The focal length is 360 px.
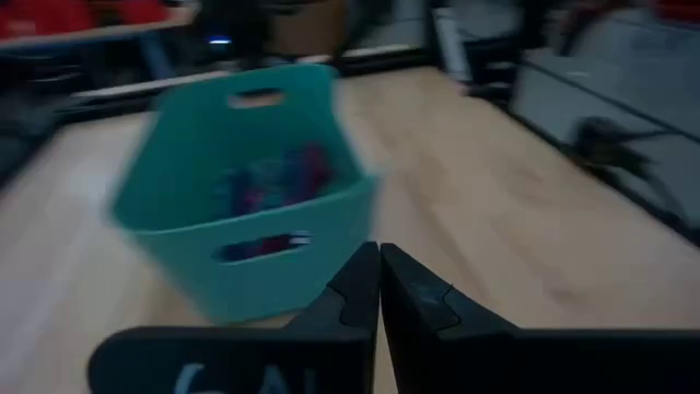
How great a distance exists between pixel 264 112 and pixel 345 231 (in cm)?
24.9

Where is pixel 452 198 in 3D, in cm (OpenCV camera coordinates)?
(11.2, -0.2, 39.8)

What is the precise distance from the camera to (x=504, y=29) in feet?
2.590

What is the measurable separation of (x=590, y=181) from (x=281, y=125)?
372 mm

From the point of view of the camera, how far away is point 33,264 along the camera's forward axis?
1.195ft

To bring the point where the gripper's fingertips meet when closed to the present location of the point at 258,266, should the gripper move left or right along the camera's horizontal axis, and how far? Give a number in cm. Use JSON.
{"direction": "left", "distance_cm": 7.5}

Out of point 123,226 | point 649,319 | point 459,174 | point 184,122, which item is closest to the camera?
point 123,226

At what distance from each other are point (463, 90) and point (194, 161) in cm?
46.8

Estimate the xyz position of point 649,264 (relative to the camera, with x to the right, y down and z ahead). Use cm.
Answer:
(26.2, 5.6, 30.9)

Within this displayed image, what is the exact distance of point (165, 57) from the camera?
85.38 inches

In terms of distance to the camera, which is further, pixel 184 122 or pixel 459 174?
pixel 459 174

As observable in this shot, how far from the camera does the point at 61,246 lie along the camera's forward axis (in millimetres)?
381

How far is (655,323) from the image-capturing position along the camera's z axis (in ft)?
0.876

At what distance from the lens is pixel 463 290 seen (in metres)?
0.302

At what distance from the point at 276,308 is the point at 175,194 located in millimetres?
144

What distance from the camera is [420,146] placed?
1.607ft

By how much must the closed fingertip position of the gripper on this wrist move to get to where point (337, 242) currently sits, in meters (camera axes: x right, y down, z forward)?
(-0.021, 0.010, 0.137)

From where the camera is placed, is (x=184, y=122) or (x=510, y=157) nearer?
(x=184, y=122)

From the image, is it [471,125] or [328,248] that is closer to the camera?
[328,248]

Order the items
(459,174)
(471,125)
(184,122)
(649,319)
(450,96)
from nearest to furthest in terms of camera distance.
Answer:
(649,319) → (184,122) → (459,174) → (471,125) → (450,96)

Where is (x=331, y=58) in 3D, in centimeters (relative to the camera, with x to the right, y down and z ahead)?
(-4.4, -30.2, 75.3)

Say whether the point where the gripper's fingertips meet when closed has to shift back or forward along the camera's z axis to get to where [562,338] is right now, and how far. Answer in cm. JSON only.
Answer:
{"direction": "back", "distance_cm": 7.5}

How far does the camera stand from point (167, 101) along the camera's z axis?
36.7 cm

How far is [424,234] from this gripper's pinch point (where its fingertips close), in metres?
0.255

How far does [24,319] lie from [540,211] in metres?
0.500

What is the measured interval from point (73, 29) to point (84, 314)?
2.177 meters

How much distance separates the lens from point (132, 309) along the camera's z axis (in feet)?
1.019
